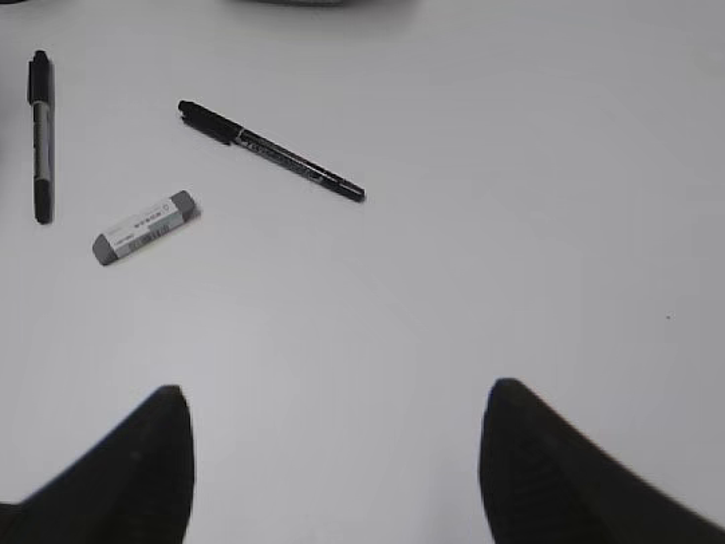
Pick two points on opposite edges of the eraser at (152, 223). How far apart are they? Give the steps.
Actual size ≈ 6.5 cm
Endpoints: (94, 255), (194, 200)
Size in pixels = √((194 - 94)² + (255 - 200)²) = 114 px
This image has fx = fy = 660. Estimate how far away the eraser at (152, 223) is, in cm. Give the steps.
Depth = focal length × actual size / size in pixels = 660 × 6.5 / 114 = 37.6 cm
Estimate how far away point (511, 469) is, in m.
0.104
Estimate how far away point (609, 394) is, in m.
0.348
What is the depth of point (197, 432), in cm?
34.0
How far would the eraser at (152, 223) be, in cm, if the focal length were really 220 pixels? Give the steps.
Depth = focal length × actual size / size in pixels = 220 × 6.5 / 114 = 12.5 cm
